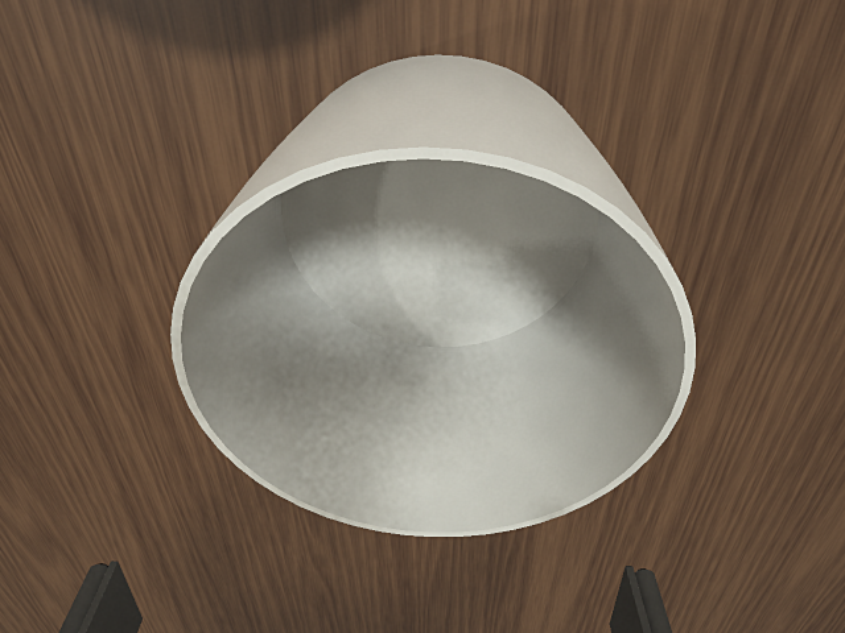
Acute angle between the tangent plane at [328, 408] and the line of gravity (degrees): 6
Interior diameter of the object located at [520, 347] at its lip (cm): 10
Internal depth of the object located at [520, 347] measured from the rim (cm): 6
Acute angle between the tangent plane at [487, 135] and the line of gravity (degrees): 3
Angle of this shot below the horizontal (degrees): 52
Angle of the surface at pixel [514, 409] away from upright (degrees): 6
